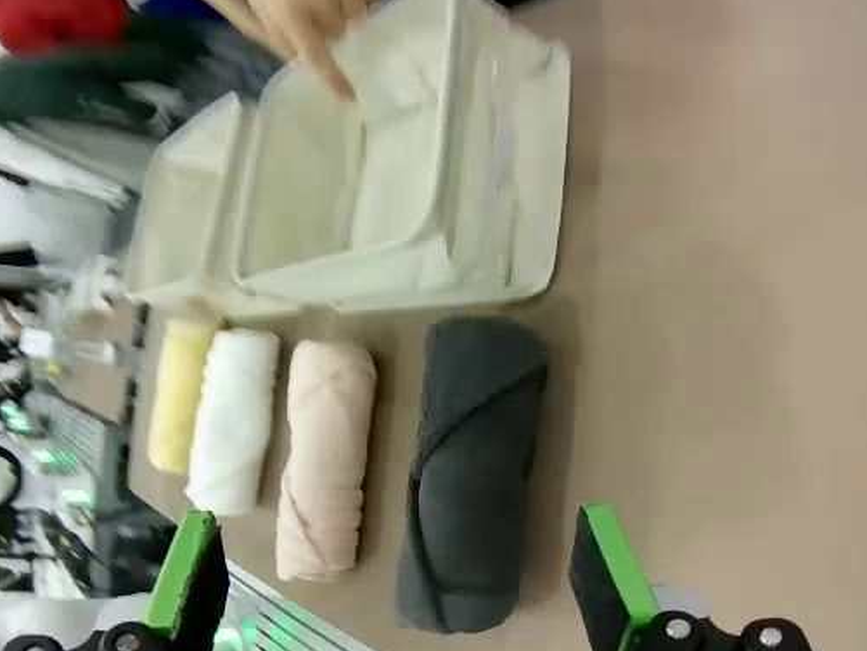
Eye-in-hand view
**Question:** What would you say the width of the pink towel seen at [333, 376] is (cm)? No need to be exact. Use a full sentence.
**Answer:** To fit around the pink towel seen at [333, 376], the fingers should spread 7 cm.

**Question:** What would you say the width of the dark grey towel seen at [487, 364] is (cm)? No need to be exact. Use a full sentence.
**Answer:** To fit around the dark grey towel seen at [487, 364], the fingers should spread 8 cm.

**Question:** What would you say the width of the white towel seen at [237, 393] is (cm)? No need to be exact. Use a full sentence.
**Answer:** To fit around the white towel seen at [237, 393], the fingers should spread 8 cm.

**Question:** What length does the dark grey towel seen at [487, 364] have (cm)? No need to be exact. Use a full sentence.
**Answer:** Taking its longest dimension, the dark grey towel seen at [487, 364] measures about 21 cm.

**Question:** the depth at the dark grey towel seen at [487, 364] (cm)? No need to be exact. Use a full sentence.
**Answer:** The camera sees the dark grey towel seen at [487, 364] at a depth of 39 cm.

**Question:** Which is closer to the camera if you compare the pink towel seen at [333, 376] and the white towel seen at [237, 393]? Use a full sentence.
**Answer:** Between the pink towel seen at [333, 376] and the white towel seen at [237, 393], the one more in the foreground is the pink towel.

